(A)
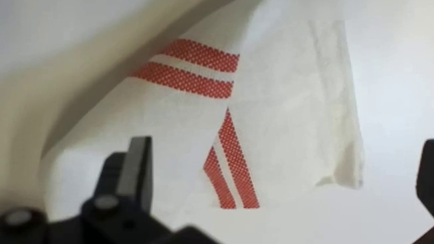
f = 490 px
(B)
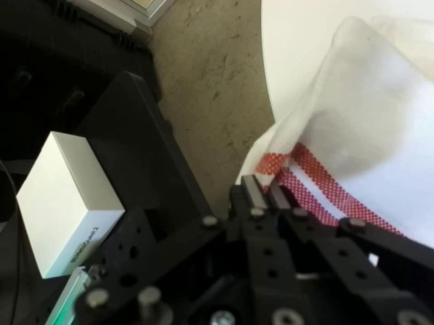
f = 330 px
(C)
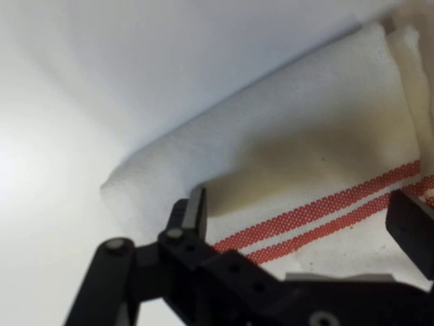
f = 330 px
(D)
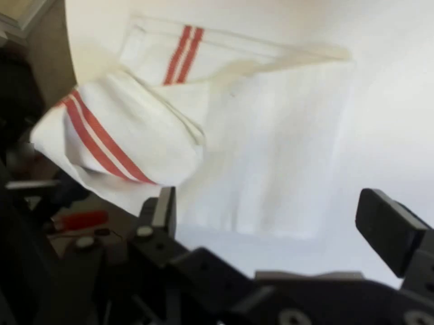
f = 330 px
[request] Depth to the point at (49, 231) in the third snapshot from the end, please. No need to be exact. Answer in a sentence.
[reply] I'd estimate 13 inches.
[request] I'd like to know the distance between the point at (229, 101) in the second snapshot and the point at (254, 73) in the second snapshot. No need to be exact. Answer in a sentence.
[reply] It comes to 6 inches.
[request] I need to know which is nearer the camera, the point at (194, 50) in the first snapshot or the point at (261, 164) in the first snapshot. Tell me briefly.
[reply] The point at (194, 50) in the first snapshot.
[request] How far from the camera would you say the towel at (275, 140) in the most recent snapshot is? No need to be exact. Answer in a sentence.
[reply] I'd say 12 inches.
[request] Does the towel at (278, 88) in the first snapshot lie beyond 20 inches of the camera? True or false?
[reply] False.
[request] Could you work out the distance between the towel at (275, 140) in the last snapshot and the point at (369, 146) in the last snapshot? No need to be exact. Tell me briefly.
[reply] Roughly 3 inches in a straight line.
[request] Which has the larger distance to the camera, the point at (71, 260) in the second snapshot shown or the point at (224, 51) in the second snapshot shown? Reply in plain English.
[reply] The point at (224, 51) in the second snapshot shown, by depth.
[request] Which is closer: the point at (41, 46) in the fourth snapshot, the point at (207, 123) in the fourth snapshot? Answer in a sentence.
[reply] It looks like the point at (207, 123) in the fourth snapshot is nearer.
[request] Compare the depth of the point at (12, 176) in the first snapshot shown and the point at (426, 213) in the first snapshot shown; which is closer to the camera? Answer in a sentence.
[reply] The point at (12, 176) in the first snapshot shown sits closer.
